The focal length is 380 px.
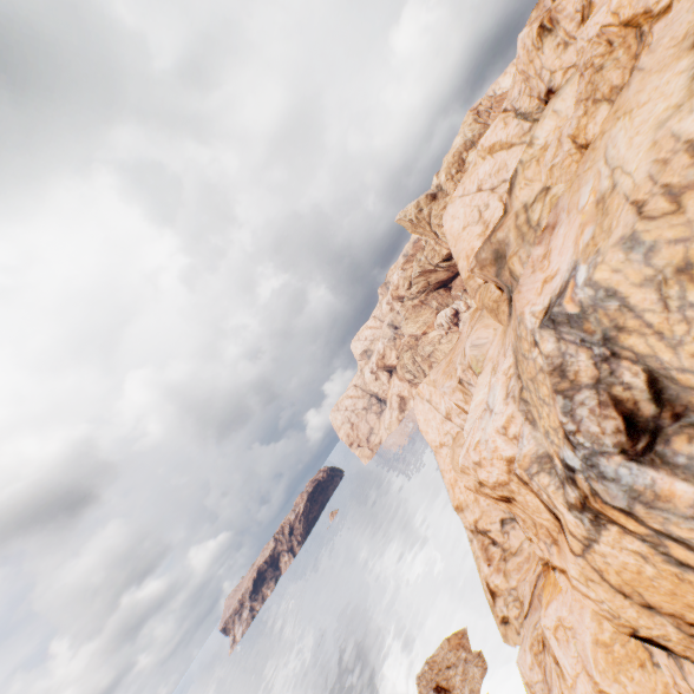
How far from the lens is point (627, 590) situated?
1167 centimetres

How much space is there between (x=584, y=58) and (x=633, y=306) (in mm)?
17065

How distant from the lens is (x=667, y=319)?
24.7ft

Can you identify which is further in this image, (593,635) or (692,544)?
(593,635)

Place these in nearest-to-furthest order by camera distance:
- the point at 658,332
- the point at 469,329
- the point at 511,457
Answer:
the point at 658,332, the point at 511,457, the point at 469,329

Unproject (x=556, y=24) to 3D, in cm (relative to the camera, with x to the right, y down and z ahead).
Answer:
(1269, -1932, 2202)

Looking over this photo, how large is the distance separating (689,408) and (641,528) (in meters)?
3.33

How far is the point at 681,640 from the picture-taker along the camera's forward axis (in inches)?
453

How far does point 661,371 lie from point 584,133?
45.5 ft

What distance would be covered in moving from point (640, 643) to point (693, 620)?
783 cm

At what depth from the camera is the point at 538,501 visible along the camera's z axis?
13.9 metres

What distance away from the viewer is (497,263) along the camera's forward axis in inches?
941

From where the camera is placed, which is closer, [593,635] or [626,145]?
[626,145]

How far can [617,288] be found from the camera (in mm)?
8004

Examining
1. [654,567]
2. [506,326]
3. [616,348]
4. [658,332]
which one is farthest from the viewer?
[506,326]

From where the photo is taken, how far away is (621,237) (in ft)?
24.6

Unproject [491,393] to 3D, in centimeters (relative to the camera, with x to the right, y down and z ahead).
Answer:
(611, 193, 1549)

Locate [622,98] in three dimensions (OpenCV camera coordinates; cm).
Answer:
(683, -611, 899)

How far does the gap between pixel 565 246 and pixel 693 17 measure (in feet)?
16.3

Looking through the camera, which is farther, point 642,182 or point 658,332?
point 658,332

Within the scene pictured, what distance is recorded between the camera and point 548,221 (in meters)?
11.4

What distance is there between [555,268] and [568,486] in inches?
251

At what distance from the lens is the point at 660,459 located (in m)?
8.20
